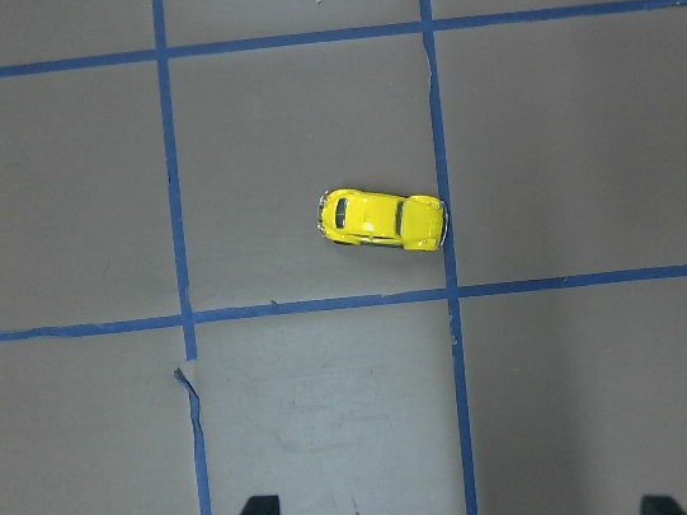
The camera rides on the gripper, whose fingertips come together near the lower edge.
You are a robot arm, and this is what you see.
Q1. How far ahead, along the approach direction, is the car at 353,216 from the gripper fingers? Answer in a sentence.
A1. In the pointing direction, the distance still to close between the jaws and the car at 353,216 is 34.6 cm.

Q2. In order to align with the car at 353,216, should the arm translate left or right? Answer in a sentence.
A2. Aligning the TCP with the car at 353,216 requires a shift to the left.

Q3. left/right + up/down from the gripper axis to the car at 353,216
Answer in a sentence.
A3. It's 6.0 cm left and 9.0 cm up in the gripper's frame.

